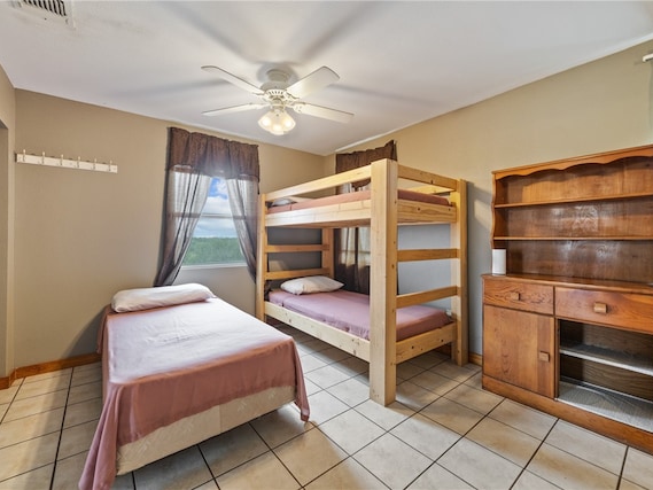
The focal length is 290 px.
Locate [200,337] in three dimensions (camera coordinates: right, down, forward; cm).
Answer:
(-85, 63, 199)

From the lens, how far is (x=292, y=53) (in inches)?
81.9

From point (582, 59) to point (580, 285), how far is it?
1.69 m

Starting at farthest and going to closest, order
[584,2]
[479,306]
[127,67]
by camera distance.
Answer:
[479,306] > [127,67] > [584,2]

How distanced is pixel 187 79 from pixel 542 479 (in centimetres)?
355

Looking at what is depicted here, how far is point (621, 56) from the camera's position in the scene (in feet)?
6.71

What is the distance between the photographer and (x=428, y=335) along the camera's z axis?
254cm

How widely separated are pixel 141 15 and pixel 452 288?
10.1 feet

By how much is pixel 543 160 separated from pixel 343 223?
1.81 meters

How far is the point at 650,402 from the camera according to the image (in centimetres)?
191

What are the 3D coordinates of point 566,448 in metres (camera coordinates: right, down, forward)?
(1.39, 1.18, 1.69)

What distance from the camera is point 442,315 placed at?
2.72 metres

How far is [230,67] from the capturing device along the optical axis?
2248mm

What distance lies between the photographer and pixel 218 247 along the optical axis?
3797mm

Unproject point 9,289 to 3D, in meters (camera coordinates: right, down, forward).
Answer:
(-2.65, 0.37, 2.48)

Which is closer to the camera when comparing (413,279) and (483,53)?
(483,53)

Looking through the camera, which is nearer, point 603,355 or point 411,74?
point 603,355

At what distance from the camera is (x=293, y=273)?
4017 millimetres

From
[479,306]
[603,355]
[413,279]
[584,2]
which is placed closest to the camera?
[584,2]

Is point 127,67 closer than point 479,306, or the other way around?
point 127,67

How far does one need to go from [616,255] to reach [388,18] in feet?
7.37

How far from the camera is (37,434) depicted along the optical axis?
185 centimetres

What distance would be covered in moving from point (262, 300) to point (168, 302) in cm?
122
